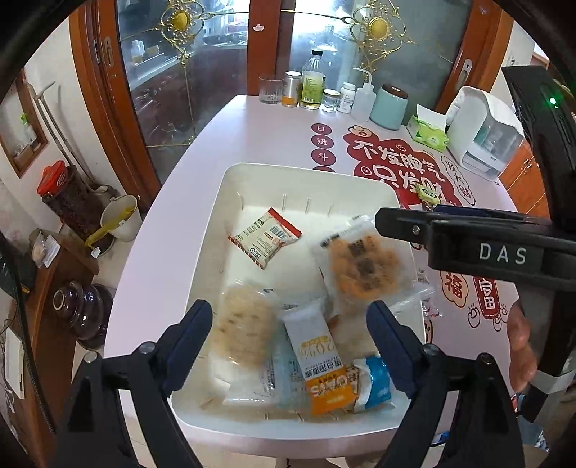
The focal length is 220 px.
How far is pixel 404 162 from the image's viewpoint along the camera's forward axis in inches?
18.91

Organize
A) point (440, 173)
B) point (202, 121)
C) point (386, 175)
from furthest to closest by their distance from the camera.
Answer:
point (202, 121) → point (440, 173) → point (386, 175)

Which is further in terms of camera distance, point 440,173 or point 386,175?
point 440,173

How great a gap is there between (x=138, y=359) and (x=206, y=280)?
0.541 feet

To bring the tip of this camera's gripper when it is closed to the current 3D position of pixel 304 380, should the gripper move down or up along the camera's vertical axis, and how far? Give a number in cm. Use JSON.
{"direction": "down", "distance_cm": 9.7}

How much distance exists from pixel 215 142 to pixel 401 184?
1.398 feet

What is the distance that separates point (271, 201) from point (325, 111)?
441 mm

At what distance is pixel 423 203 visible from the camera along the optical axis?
1.314ft

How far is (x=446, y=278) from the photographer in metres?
0.315

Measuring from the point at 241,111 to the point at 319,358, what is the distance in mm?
613

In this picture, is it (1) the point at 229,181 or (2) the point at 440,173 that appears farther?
(2) the point at 440,173

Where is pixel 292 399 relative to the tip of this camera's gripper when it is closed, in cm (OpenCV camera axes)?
(0.6, 11.9, 5.0)

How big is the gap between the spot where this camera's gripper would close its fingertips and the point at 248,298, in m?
0.115

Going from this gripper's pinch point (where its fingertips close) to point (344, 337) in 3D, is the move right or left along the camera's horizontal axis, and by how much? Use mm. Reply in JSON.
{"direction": "right", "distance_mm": 66}

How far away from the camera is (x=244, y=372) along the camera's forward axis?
7.80 inches

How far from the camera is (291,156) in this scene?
17.09 inches

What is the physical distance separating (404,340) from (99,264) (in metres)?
1.435

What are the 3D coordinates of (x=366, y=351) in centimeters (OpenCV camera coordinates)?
(9.2, 12.4, 22.2)

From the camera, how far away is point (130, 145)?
0.808 m

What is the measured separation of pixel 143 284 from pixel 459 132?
0.911m

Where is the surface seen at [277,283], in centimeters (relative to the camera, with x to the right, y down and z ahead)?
(-1.1, 5.1, 28.4)

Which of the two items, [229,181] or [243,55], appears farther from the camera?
[243,55]

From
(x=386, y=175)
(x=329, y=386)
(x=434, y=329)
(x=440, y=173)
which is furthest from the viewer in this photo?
(x=440, y=173)

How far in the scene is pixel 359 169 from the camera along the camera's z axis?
43.5cm

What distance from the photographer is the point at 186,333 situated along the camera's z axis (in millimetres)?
83

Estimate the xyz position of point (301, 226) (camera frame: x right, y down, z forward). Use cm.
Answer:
(2.3, -2.6, 33.7)

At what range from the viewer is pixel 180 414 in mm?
129
